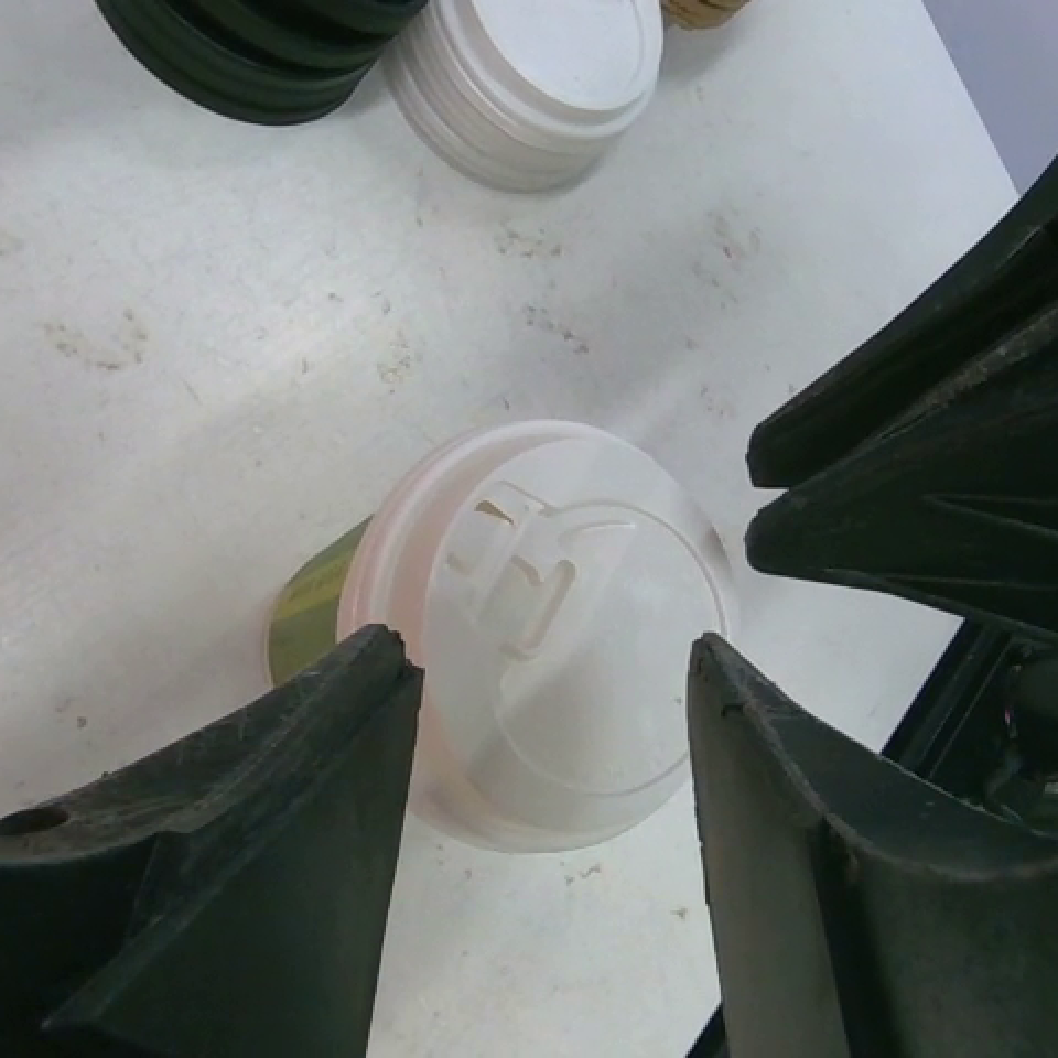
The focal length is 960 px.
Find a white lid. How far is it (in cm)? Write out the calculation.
Location: (558, 607)
Edge pixels: (474, 438), (626, 828)
Apparent size = √((626 − 474)² + (828 − 438)²) = 419 px
True size ≈ 8.5 cm
Depth = focal length × true size / apparent size = 960 × 8.5 / 419 = 19.5 cm
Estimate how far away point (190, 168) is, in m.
0.284
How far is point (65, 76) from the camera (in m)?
0.267
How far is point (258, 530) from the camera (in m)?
0.279
